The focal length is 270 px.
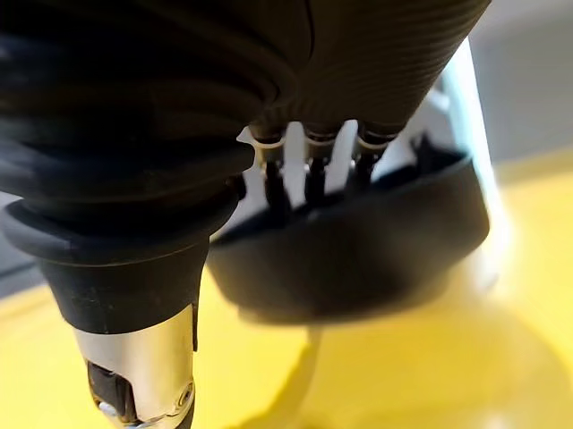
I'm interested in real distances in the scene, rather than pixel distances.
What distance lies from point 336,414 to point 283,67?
124 millimetres

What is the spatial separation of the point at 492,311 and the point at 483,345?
2.1 cm

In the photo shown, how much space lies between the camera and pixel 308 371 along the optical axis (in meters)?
0.096

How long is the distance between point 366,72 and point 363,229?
0.087 metres

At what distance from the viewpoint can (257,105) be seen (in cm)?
6.4

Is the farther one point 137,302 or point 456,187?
point 456,187

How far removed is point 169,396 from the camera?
81mm

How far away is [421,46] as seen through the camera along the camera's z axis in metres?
0.061

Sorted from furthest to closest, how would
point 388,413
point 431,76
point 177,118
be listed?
1. point 388,413
2. point 431,76
3. point 177,118

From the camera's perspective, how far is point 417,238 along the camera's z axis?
0.145 m

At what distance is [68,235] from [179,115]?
0.103 ft

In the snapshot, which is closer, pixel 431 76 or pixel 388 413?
pixel 431 76

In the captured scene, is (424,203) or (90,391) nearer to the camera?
(90,391)

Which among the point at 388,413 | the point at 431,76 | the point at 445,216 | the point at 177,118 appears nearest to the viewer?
the point at 177,118

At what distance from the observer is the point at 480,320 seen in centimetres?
12.5

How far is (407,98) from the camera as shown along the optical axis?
7.9cm

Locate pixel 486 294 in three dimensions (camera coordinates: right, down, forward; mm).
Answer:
(104, 35, 136)

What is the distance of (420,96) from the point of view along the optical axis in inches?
3.17

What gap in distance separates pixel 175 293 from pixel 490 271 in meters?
0.161

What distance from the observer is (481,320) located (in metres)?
0.125

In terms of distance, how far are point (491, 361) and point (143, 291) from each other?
13.1 cm

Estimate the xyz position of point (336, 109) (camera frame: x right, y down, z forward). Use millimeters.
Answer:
(18, -36, 84)

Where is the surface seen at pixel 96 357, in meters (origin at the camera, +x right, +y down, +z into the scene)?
(-0.047, 0.034, 0.070)
